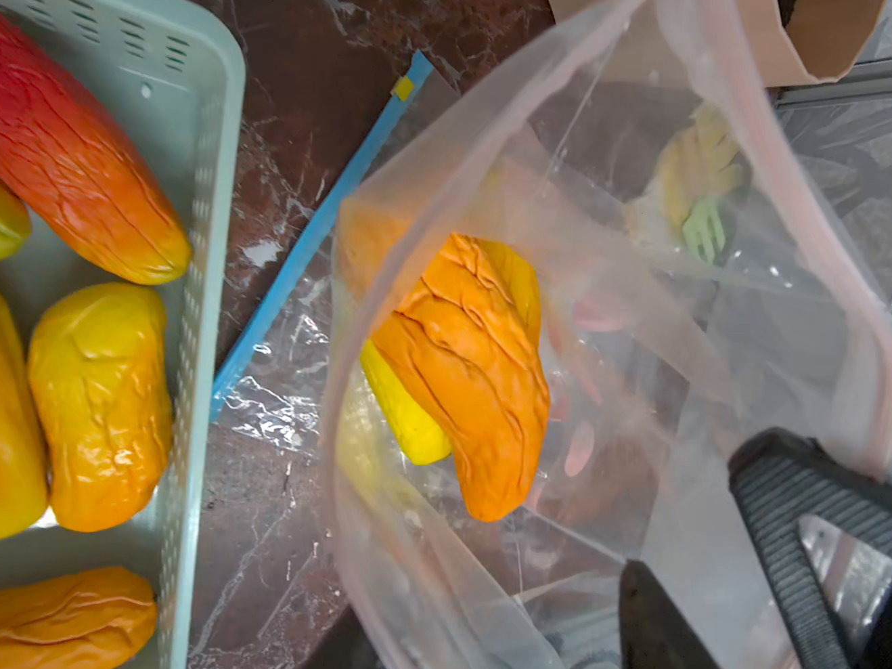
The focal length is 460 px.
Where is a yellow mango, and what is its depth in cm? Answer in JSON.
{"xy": [99, 385], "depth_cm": 21.0}
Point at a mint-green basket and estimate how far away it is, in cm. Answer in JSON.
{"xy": [143, 47], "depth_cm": 20.0}
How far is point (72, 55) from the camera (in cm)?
21.0
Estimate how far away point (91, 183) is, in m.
0.20
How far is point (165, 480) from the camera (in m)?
0.27
